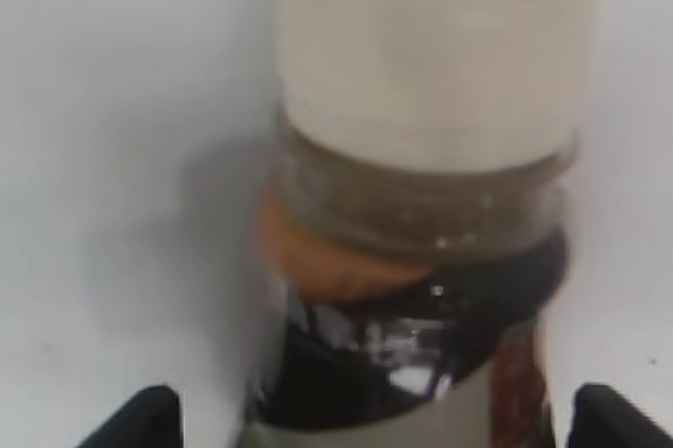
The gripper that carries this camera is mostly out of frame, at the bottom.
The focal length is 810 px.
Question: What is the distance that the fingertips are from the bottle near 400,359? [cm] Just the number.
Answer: 4.2

